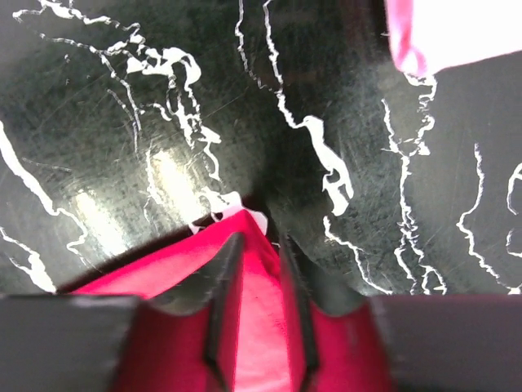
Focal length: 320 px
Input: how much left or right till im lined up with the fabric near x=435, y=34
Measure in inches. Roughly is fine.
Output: right 2
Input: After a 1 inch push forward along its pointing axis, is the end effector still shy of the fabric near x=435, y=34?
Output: No
